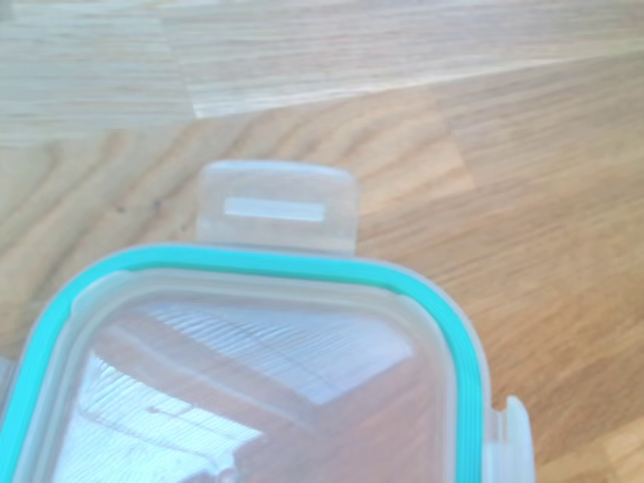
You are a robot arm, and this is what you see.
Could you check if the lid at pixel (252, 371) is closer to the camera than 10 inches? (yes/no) yes
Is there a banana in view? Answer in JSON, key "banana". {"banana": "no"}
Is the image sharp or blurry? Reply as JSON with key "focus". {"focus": "blurry"}
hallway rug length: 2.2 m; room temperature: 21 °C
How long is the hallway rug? 2.2 m
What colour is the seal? The seal is turquoise.
